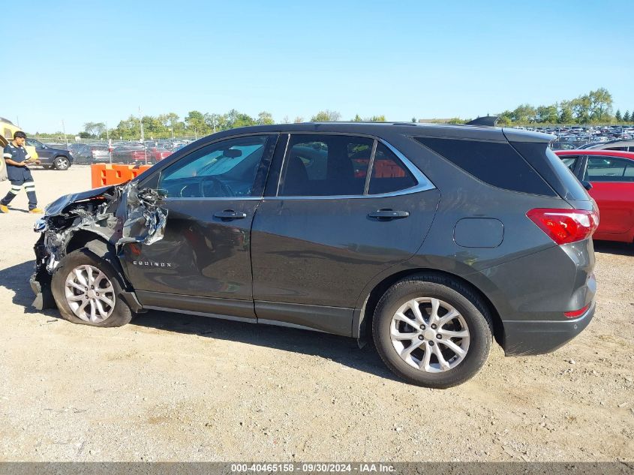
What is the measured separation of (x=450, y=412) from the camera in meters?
3.25

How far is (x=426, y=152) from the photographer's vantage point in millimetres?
3504

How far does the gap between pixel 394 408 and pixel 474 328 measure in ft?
2.46

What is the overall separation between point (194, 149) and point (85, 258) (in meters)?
1.41

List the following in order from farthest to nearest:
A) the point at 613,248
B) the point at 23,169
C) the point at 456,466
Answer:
1. the point at 23,169
2. the point at 613,248
3. the point at 456,466

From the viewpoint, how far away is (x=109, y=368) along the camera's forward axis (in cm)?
383

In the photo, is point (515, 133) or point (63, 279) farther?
point (63, 279)

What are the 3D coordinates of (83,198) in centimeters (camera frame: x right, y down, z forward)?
(-215, -36, 462)

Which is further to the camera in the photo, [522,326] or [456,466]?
[522,326]

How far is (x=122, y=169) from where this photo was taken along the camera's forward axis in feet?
33.2

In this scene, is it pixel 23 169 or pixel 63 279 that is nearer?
pixel 63 279

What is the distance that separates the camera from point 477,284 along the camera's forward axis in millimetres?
3287

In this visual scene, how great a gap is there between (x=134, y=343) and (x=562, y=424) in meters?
3.31

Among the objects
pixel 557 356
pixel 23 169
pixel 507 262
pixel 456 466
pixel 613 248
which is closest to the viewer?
pixel 456 466

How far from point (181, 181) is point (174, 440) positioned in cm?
212

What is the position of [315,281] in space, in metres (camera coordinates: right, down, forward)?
(-0.01, 0.32, 3.67)

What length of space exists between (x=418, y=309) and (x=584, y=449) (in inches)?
49.1

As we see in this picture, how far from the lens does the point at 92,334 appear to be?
4.45 meters

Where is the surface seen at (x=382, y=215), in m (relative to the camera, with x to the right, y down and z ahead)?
(0.45, -0.15, 3.46)

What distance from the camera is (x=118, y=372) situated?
12.3 feet

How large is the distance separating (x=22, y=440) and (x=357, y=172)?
106 inches

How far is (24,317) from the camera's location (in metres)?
4.84

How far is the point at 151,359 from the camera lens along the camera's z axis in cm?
397
